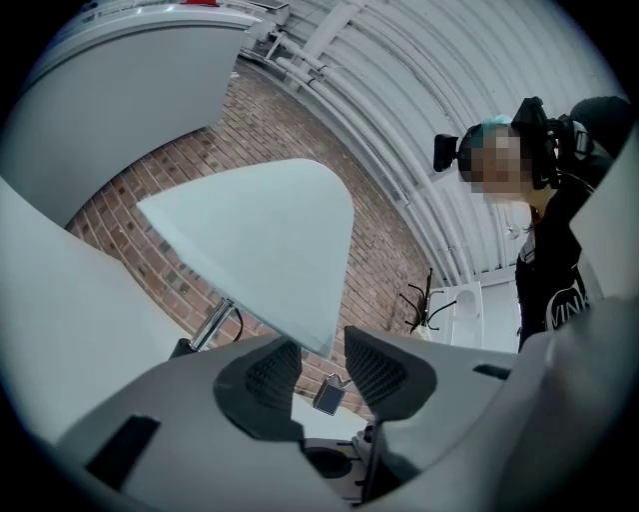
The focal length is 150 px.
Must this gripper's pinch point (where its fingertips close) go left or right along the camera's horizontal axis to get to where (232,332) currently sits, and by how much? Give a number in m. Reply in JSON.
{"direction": "left", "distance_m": 0.347}

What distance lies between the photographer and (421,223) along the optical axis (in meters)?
1.53

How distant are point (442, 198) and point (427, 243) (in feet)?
1.96

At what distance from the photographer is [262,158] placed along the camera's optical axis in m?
0.75

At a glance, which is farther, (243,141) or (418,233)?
(418,233)

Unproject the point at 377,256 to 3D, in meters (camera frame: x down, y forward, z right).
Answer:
(0.019, 1.115, 0.437)

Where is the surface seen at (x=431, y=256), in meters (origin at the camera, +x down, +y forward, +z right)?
(0.033, 1.763, 1.490)

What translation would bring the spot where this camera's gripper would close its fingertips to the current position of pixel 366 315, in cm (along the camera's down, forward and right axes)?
(33.6, 78.5, 28.3)

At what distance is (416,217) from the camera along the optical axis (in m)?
1.48

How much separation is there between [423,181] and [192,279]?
180.9 centimetres

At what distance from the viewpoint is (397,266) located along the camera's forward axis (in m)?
1.26

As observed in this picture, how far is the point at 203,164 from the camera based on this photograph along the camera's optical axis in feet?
1.82

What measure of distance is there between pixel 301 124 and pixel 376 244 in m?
1.19

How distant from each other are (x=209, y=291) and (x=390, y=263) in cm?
123.9

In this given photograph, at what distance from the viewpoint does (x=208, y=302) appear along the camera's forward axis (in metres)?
0.47

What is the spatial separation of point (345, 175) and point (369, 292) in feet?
3.08

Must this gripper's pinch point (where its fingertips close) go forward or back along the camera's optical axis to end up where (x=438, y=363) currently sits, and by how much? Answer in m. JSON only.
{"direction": "back", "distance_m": 0.060}

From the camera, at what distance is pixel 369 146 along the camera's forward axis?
3.983 ft

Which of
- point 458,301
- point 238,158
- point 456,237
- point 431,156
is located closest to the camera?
point 238,158

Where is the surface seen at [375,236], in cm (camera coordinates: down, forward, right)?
(-14.1, 116.4, 44.0)

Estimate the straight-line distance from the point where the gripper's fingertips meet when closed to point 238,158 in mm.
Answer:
914

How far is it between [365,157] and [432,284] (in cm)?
178.6

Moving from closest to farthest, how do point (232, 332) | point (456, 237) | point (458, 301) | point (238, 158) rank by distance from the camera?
point (232, 332)
point (238, 158)
point (458, 301)
point (456, 237)

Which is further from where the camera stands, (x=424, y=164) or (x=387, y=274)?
(x=424, y=164)

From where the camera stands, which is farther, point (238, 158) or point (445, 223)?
point (445, 223)

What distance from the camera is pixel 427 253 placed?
5.790ft

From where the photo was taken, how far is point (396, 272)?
1.22m
